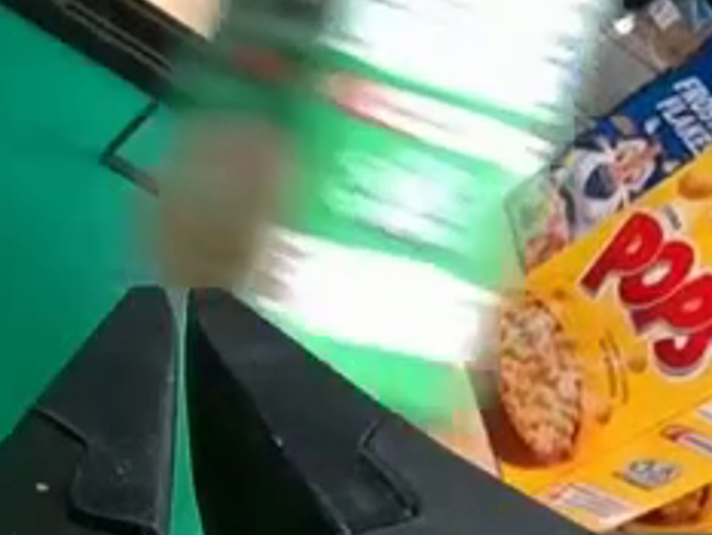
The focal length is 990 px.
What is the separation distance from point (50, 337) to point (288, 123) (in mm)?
309

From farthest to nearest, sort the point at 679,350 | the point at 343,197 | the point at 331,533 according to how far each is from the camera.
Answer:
1. the point at 679,350
2. the point at 343,197
3. the point at 331,533

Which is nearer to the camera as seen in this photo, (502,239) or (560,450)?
(502,239)

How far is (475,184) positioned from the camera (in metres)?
0.17

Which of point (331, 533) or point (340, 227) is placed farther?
point (340, 227)

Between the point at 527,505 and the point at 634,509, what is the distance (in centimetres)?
30.1

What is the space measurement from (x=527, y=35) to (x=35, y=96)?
421 mm

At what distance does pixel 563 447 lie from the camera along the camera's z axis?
0.34 meters

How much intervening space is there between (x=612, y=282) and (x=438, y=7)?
0.664ft

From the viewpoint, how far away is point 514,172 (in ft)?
0.58

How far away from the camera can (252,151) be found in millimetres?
173

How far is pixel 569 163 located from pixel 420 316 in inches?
12.66

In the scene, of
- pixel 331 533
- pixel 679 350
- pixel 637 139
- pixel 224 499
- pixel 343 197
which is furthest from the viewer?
pixel 637 139

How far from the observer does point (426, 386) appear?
0.595ft

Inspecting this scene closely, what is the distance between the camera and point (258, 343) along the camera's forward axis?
0.09 meters

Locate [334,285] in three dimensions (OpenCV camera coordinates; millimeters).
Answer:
(-4, 3, 168)

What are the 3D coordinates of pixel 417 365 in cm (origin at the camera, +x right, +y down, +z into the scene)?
(0.9, 1.6, 17.8)

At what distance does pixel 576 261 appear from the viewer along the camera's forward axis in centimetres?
36.5

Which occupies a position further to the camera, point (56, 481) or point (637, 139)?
point (637, 139)

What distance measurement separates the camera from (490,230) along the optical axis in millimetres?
178

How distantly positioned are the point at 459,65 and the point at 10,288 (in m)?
0.33

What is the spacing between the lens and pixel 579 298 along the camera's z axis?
35.9cm

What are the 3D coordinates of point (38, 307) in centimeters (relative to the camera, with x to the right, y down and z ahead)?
(-14.5, 1.9, 44.6)
